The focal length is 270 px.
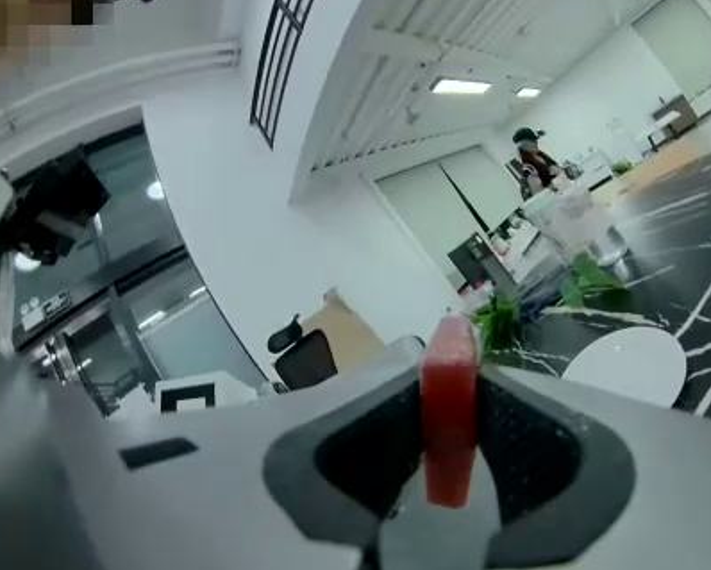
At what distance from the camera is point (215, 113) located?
3.14m

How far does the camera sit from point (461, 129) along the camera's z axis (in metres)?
4.49

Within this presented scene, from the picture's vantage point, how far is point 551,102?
3822mm

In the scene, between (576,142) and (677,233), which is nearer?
(677,233)

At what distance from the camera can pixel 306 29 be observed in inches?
61.71

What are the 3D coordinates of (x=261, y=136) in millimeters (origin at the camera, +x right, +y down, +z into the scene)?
(-1313, -1830, 3271)

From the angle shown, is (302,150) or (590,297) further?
(302,150)

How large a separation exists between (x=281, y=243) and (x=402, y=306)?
61.42 inches

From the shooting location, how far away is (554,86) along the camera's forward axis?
356.2 centimetres

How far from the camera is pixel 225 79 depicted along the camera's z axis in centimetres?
329.8

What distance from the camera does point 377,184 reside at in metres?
3.83

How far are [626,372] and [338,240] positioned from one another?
3.17 meters

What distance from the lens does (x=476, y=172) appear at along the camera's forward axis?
4.71 m

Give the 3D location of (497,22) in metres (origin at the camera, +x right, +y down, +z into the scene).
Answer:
(1.330, -2.870, 1.798)

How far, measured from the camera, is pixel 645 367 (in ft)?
0.56

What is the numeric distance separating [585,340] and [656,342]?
11.9 centimetres

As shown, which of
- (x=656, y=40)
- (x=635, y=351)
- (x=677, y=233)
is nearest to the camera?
(x=635, y=351)

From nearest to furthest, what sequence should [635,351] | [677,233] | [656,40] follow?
[635,351]
[677,233]
[656,40]

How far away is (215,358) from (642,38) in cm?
814.2

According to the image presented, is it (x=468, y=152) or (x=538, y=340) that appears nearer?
(x=538, y=340)

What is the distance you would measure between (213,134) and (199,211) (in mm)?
1057

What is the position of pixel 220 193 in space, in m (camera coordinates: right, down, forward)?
(-1.556, -0.948, 2.971)

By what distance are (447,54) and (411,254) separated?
2443 mm
